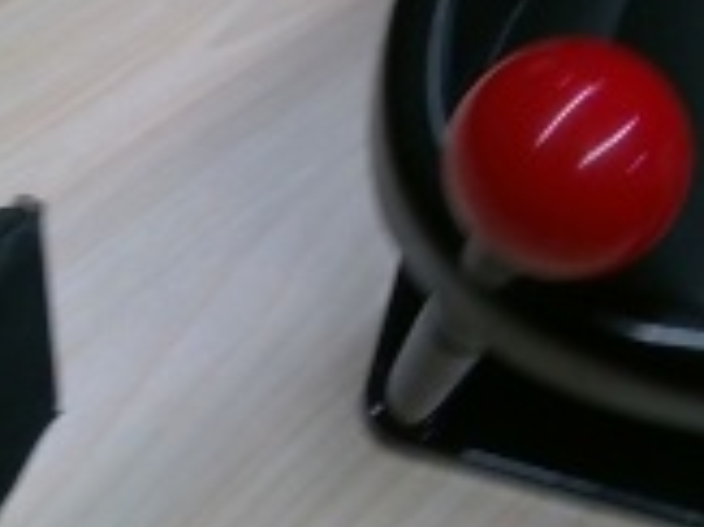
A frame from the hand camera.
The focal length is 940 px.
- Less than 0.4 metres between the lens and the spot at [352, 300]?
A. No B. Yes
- B
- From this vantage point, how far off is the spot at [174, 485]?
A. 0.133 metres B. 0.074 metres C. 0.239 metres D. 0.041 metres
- C
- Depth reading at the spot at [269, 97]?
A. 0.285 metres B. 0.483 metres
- A
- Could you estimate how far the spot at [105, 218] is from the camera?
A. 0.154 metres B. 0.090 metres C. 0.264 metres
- C
